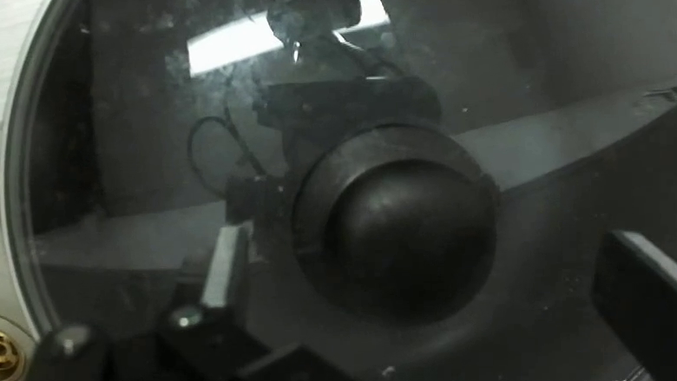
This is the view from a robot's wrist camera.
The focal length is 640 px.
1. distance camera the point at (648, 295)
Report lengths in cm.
14.1 centimeters.
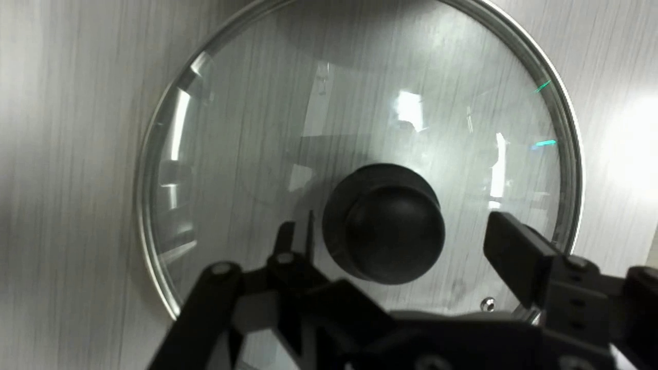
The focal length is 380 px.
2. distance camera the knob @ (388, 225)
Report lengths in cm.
16.3 centimeters.
